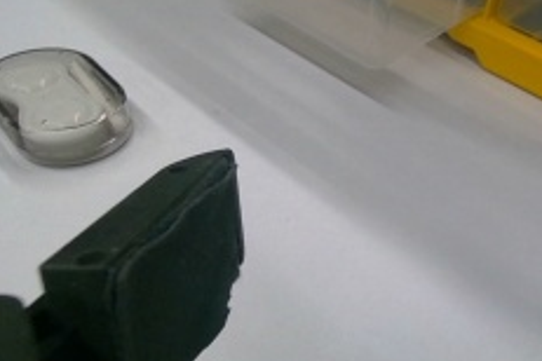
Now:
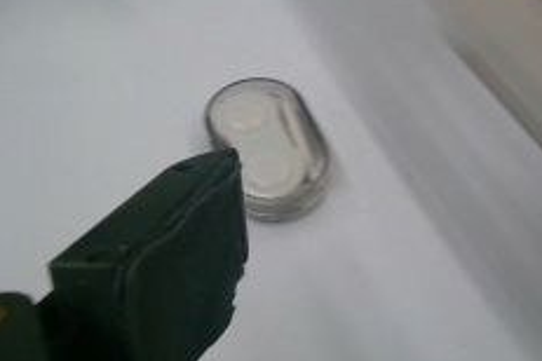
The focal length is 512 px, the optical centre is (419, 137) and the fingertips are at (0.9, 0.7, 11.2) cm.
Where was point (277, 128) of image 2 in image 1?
[67, 83]
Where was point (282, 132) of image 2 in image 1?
[73, 86]
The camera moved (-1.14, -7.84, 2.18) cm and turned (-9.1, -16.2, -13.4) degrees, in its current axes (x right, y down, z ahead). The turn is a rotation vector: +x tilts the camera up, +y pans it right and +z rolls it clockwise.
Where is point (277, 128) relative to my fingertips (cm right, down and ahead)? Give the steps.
Same point in image 1: (67, 83)
Lens distortion: small
With the camera's turn undone = (67, 83) rotated by (9.1, 16.2, 13.4) degrees = (268, -46)
Disparity in y = -46 - 128 = -174 px
Pixels from centre = -46 - 137 = -183 px
Depth = (focal length * move down - pixels from centre * move ahead) / disparity = (512 * (-7.84) - (-183) * 2.18) / (-174) = (-4014.08 - (-398.94)) / (-174) = -3615.14 / (-174) = 20.8 cm
Right of the camera = (x - centre x) * depth / focal length = (277 - 419) * 20.8 / 512 = -5.8 cm
Down from the camera = (y - centre y) * depth / focal length = (128 - 137) * 20.8 / 512 = -0.4 cm
From the fingertips = (right, down, depth) - fingertips = (-5.8, -0.4, 20.8) - (0.9, 0.7, 11.2) = (-6.7, -1.1, 9.6) cm
If I closed now, would that point be between the fingertips? no
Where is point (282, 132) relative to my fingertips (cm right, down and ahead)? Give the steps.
Same point in image 1: (73, 86)
Lens distortion: small
With the camera's turn undone = (73, 86) rotated by (9.1, 16.2, 13.4) degrees = (272, -42)
Disparity in y = -42 - 132 = -174 px
Pixels from centre = -42 - 137 = -179 px
Depth = (focal length * move down - pixels from centre * move ahead) / disparity = (512 * (-7.84) - (-179) * 2.18) / (-174) = (-4014.08 - (-390.22)) / (-174) = -3623.86 / (-174) = 20.8 cm
Right of the camera = (x - centre x) * depth / focal length = (282 - 419) * 20.8 / 512 = -5.6 cm
Down from the camera = (y - centre y) * depth / focal length = (132 - 137) * 20.8 / 512 = -0.2 cm
From the fingertips = (right, down, depth) - fingertips = (-5.6, -0.2, 20.8) - (0.9, 0.7, 11.2) = (-6.5, -0.9, 9.6) cm
If I closed now, would that point be between the fingertips? no
